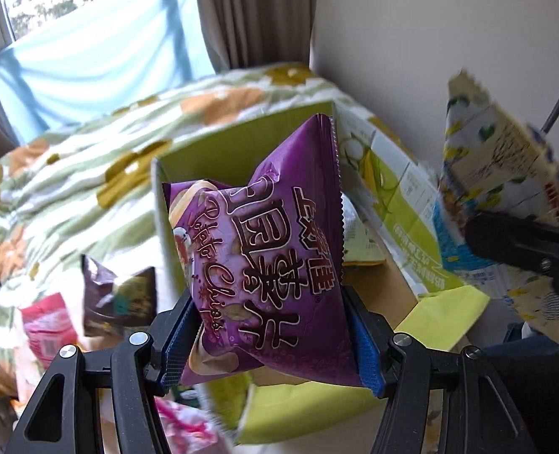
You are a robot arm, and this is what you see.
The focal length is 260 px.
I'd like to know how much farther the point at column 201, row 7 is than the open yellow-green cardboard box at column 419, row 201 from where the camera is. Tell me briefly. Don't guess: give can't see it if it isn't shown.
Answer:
Around 578 mm deeper.
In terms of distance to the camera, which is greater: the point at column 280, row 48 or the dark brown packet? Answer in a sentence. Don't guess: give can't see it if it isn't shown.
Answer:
My answer is the point at column 280, row 48.
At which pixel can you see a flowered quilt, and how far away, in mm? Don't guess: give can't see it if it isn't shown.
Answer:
column 61, row 185, 673 mm
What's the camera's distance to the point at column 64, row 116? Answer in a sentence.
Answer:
It's about 985 mm away.
